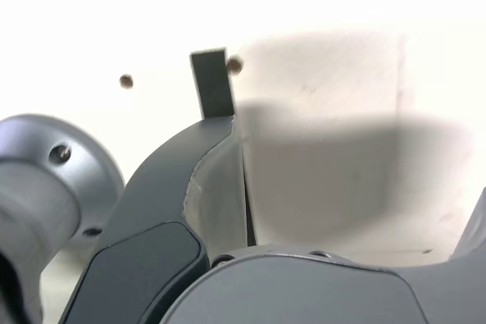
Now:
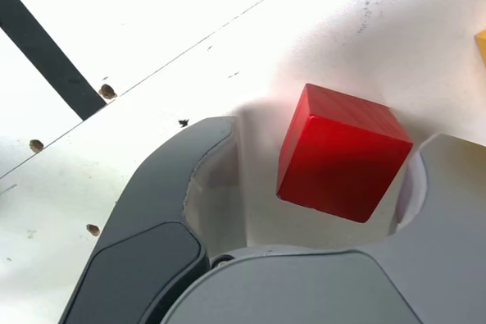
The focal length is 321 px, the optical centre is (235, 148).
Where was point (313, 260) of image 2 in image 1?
on the gripper
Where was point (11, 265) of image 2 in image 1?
hidden
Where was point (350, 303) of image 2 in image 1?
on the gripper
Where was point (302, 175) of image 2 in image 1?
out of view
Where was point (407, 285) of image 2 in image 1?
on the gripper
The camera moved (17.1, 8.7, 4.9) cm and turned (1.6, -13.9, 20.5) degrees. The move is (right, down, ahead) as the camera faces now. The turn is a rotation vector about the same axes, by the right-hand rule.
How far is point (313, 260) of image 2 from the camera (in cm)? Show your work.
Match in image 1: it moves with the camera, so can't triangulate
Depth by eye ≈ 6.0 cm
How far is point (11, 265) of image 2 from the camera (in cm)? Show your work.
Match in image 1: hidden, so can't triangulate
Depth by eye ≈ 25.4 cm
